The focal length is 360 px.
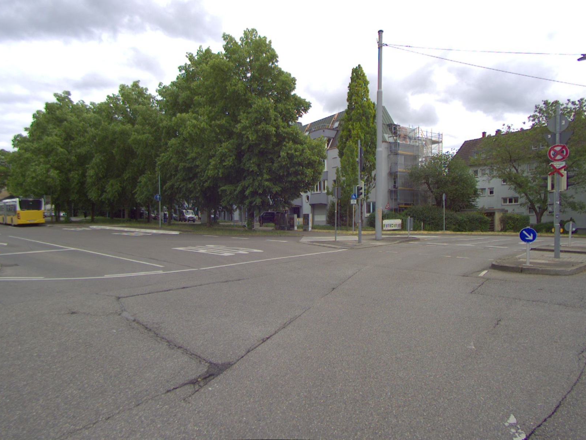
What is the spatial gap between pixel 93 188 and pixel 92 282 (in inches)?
1446

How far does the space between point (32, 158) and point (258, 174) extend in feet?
98.4

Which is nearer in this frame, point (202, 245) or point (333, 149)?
point (202, 245)

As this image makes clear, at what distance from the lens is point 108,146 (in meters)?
39.7

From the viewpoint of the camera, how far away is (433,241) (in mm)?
19469

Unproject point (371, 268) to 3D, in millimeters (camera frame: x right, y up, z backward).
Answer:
(2217, -1320, -10359)

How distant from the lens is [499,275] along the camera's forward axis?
9.35m

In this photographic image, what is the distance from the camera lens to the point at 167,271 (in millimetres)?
9591

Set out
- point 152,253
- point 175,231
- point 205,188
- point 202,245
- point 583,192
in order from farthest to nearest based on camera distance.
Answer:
point 583,192, point 205,188, point 175,231, point 202,245, point 152,253

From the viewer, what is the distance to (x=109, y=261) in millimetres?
11047

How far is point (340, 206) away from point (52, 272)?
32.1 m

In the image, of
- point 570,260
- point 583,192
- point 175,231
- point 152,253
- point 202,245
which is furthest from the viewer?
point 583,192

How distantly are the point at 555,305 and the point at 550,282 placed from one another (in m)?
2.55

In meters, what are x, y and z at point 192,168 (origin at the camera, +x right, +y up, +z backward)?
(-8.27, 4.08, -29.15)

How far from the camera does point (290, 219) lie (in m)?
32.9

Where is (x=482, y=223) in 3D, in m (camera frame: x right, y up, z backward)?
(19.88, -0.37, -38.96)

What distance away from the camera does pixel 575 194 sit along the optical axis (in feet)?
150

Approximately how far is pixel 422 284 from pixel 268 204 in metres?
19.6

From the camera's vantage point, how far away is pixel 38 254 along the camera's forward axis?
13.1 metres

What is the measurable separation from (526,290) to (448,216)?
33.0m

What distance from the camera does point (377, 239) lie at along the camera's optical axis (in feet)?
66.0

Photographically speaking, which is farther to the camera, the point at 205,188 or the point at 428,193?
the point at 428,193
